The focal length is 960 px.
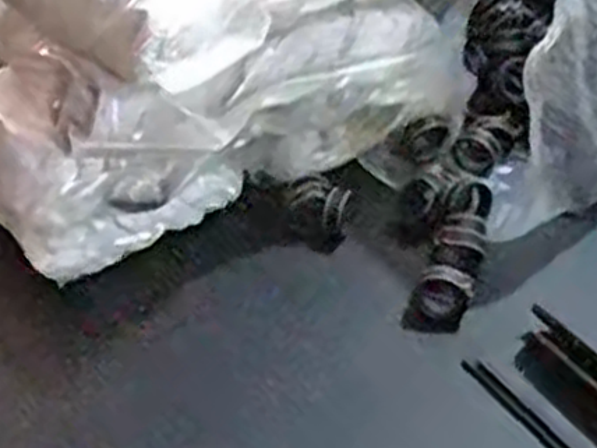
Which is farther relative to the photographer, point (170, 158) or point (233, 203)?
point (233, 203)

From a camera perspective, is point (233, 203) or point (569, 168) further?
point (233, 203)

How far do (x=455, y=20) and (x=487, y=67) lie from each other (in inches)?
1.96

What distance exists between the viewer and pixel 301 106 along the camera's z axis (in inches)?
24.85

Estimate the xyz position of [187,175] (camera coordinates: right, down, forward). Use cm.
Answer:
(-7.0, -3.1, 60.1)

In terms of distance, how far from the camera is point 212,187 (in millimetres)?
636

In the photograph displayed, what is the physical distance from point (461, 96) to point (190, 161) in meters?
0.223

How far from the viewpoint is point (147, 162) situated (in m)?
0.575

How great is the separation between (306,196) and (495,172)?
0.147 meters

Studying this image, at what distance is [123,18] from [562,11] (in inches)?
9.68

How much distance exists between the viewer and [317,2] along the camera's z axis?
0.575 m

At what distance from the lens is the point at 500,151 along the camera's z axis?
683 mm

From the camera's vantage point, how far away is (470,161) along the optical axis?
688mm

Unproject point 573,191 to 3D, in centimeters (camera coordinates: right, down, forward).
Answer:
(17.3, -2.1, 61.7)

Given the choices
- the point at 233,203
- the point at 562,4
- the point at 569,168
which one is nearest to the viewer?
the point at 562,4

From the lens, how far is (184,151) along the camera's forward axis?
1.910ft

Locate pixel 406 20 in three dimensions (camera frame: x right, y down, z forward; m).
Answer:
(0.071, -0.135, 0.632)

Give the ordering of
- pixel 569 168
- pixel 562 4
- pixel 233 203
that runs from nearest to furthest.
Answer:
pixel 562 4 < pixel 569 168 < pixel 233 203

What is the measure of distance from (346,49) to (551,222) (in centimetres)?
16.9

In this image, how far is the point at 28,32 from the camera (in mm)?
621

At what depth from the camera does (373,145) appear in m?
0.696

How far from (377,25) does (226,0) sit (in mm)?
114

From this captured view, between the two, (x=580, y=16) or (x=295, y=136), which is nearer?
(x=580, y=16)
